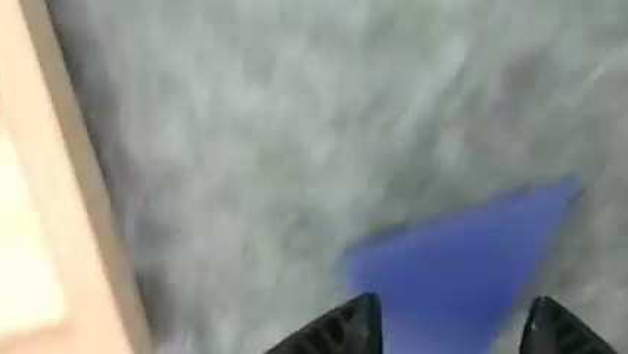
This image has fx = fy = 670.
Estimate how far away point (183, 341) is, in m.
0.144
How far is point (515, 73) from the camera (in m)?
0.131
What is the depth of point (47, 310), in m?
0.141
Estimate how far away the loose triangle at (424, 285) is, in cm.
13.6
